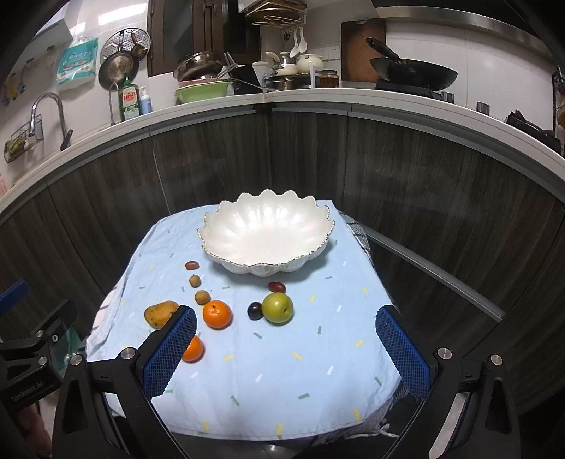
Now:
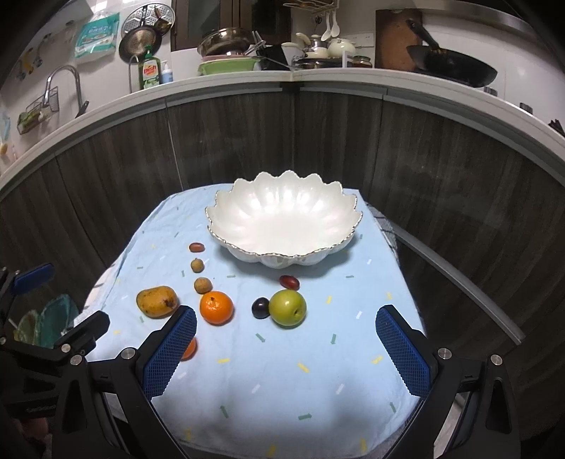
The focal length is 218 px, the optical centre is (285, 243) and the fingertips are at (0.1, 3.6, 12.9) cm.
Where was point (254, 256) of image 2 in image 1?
[245, 267]
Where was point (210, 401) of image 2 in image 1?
[221, 393]
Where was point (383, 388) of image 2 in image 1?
[368, 365]
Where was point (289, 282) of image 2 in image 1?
[276, 287]
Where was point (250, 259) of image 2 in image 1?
[242, 270]
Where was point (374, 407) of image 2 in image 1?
[361, 382]
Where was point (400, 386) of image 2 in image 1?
[382, 363]
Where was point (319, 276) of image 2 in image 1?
[302, 280]
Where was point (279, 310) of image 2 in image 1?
[271, 310]
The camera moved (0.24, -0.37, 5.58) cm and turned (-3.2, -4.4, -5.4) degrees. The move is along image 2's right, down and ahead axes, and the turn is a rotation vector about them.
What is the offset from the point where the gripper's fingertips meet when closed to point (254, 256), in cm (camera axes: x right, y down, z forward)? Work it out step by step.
Match in image 1: (245, 267)
Lens distortion: small
With the camera's turn undone = (245, 267) rotated by (3.2, 4.4, 5.4) degrees = (261, 252)
Disparity in x = 261 - 254 = 7 px, too small to triangulate
Estimated depth ≈ 30.5 cm
Right of the camera = (x - centre x) * depth / focal length = (254 - 285) * 30.5 / 218 = -4.3 cm
Down from the camera = (y - centre y) * depth / focal length = (256 - 243) * 30.5 / 218 = 1.8 cm
Offset = (right, down, depth) - fingertips = (-4.3, 1.8, 30.5) - (0.1, 3.6, 12.9) = (-4.4, -1.8, 17.6) cm
Between the fingers? no
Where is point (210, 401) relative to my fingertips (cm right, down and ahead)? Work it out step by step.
Match in image 1: (221, 393)
Lens distortion: too large to triangulate
Estimated depth ≈ 19.2 cm
Right of the camera ≈ -8.6 cm
Down from the camera ≈ 18.1 cm
Offset = (right, down, depth) - fingertips = (-8.6, 18.1, 19.2) - (0.1, 3.6, 12.9) = (-8.7, 14.5, 6.3) cm
Between the fingers? no
